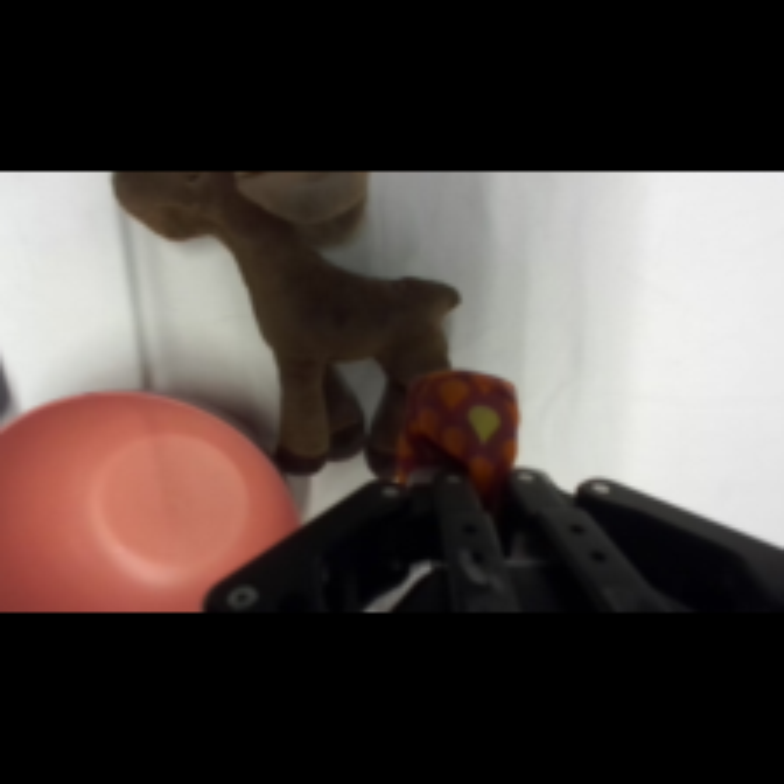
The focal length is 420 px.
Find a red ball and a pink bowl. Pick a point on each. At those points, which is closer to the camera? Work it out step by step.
Red ball: pixel (460, 428), depth ≈ 13.3 cm
Pink bowl: pixel (131, 509), depth ≈ 27.2 cm
Compare the depths: 13.3 < 27.2
Closer to the camera: red ball
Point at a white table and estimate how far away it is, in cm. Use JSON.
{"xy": [666, 334], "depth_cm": 29.1}
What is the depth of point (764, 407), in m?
0.312
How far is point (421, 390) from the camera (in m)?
0.146
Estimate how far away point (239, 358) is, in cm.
26.3
